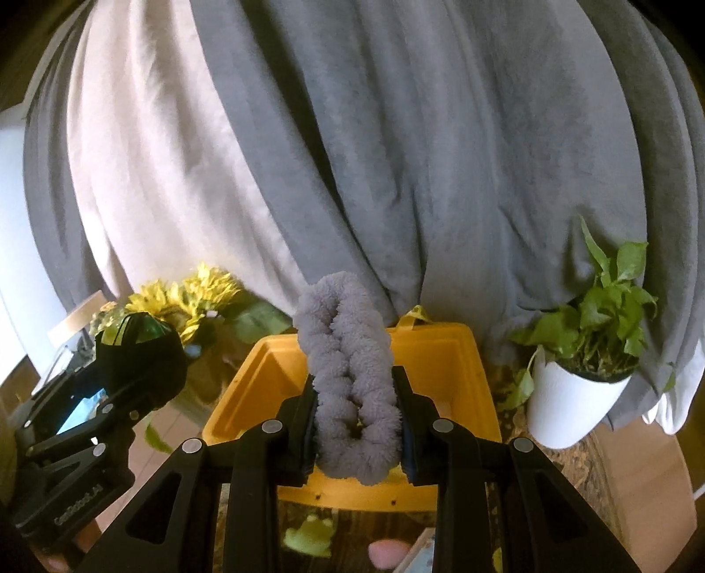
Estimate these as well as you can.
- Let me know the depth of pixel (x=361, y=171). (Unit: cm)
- 28.7 cm
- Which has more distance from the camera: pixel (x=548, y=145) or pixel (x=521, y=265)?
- Pixel (x=521, y=265)
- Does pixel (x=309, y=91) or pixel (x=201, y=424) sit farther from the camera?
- Pixel (x=201, y=424)
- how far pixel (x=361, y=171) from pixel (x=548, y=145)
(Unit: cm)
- 22.5 cm
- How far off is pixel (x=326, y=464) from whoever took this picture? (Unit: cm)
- 7.6 cm
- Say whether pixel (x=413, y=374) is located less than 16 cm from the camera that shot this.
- No
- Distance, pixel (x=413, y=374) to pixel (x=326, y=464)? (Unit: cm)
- 30.0 cm
